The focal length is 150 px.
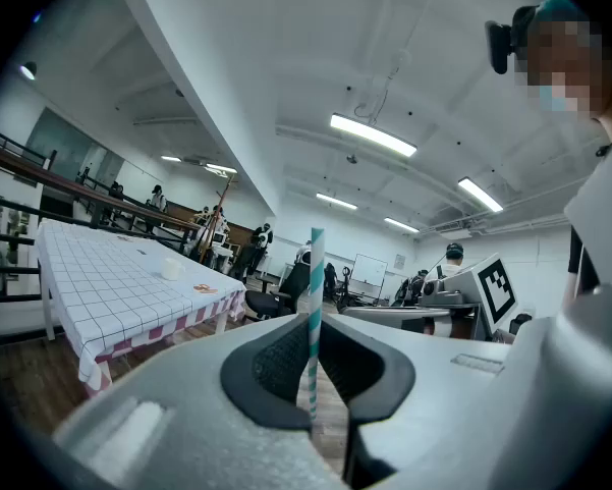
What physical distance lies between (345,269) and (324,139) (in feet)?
8.749

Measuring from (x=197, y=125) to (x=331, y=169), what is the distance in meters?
3.774

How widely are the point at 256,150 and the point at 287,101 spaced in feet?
3.494

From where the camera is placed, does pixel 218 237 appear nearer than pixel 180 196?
Yes

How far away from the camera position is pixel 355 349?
2.77 inches

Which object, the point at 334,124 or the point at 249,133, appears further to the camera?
the point at 249,133

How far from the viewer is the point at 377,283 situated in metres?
4.985

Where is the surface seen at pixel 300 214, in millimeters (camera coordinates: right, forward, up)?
(-175, 5164, 1044)

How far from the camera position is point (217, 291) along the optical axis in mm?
761

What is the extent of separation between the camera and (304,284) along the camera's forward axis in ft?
6.012

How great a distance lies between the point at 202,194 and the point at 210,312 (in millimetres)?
5792

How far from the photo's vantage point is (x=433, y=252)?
4.335 m

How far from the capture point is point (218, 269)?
83.22 inches

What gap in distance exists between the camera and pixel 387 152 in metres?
2.549

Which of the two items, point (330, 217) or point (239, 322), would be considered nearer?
point (239, 322)

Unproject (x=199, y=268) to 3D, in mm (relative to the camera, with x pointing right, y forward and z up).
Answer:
(-768, 979, -172)

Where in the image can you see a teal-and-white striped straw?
(316, 279)

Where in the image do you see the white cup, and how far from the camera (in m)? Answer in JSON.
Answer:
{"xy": [171, 269], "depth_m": 0.602}

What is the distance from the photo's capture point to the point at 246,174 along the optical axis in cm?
248.1
